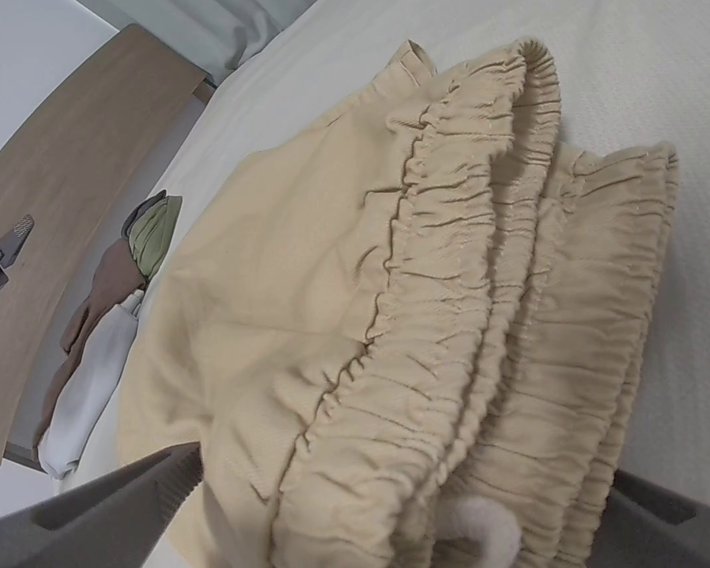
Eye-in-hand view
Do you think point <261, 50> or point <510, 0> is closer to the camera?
point <510, 0>
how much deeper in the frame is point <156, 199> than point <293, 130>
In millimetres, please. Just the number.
236
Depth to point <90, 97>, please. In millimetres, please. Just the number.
874
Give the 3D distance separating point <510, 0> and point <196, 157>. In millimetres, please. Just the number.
683
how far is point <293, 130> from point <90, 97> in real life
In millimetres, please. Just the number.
1101
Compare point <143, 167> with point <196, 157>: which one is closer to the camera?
point <196, 157>
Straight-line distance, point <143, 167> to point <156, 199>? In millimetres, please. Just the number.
630
